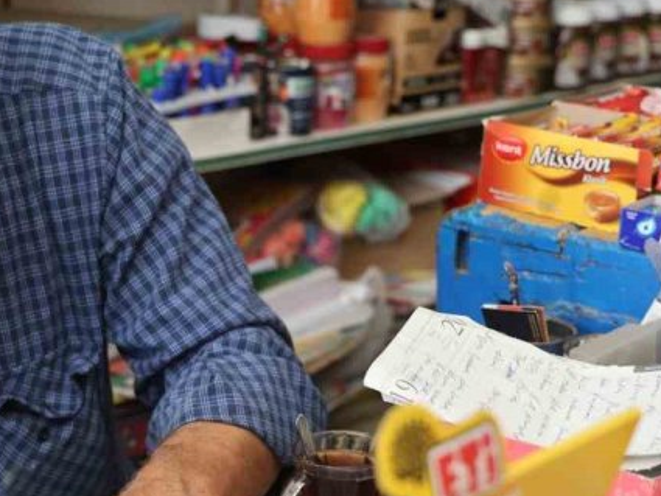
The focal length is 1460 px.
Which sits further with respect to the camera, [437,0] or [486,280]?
[437,0]

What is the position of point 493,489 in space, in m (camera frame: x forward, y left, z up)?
(0.70, -0.08, -0.12)

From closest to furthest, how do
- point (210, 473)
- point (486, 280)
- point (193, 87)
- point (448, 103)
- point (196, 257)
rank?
point (210, 473) → point (196, 257) → point (486, 280) → point (193, 87) → point (448, 103)

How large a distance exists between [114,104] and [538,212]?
0.65m

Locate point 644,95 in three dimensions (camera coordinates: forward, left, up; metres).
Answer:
(2.35, -0.49, 0.24)

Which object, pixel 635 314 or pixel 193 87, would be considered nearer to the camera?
pixel 635 314

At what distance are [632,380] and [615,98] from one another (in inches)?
42.1

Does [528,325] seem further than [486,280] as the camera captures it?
No

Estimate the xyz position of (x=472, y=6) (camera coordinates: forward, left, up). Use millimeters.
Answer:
(3406, -318, 545)

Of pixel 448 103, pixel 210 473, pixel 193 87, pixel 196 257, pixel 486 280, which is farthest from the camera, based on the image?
pixel 448 103

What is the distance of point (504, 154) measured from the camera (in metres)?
2.17

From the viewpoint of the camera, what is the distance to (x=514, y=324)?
153 cm

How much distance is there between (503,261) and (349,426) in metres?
1.15

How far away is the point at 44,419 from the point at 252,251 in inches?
55.6

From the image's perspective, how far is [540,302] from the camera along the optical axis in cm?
203

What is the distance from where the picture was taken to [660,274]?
183cm

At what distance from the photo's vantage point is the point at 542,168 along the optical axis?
6.92 feet

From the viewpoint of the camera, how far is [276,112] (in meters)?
3.02

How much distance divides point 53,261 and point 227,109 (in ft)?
4.04

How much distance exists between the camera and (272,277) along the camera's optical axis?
314 cm

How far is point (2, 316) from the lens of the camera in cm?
174

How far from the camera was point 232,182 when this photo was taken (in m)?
3.35

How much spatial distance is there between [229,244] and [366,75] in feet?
4.80
